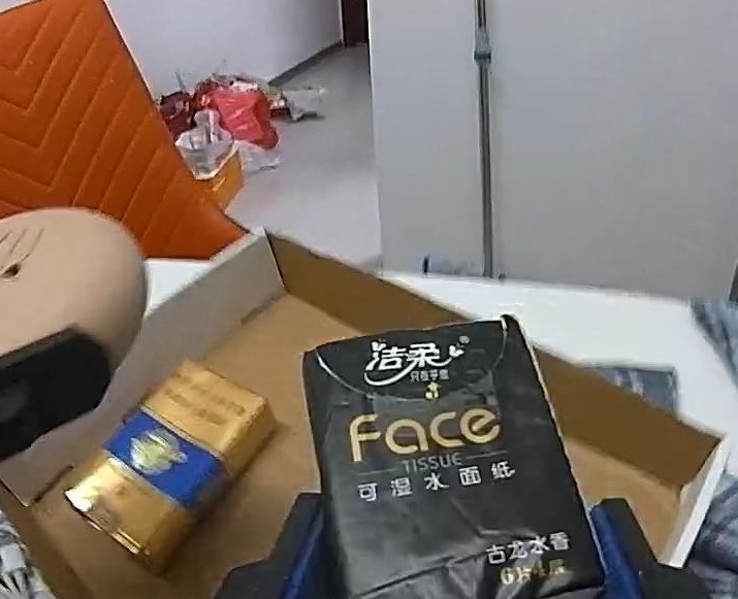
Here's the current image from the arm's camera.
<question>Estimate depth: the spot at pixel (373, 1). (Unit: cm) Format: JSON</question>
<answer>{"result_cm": 121.1}</answer>
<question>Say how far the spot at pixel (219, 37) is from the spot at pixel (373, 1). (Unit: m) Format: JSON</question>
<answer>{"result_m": 1.898}</answer>
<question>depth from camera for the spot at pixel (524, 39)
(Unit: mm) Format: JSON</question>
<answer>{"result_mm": 1148}</answer>
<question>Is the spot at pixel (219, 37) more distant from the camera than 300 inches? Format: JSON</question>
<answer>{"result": false}</answer>
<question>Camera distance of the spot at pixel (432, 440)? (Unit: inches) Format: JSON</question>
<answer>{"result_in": 4.5}</answer>
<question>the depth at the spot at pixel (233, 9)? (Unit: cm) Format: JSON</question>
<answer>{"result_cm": 286.9}</answer>
